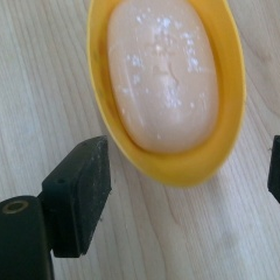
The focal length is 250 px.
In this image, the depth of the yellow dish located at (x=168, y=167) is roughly 13.2 centimetres.
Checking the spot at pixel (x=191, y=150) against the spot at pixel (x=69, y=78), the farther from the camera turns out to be the spot at pixel (x=69, y=78).
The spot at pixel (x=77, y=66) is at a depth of 19.2 centimetres.
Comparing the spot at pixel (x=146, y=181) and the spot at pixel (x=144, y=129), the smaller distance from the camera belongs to the spot at pixel (x=144, y=129).
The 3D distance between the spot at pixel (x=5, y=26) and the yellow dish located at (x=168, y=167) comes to 16.8 centimetres.
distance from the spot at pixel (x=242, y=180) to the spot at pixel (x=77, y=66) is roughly 14.3 centimetres
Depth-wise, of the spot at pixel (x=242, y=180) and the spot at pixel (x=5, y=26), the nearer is the spot at pixel (x=242, y=180).
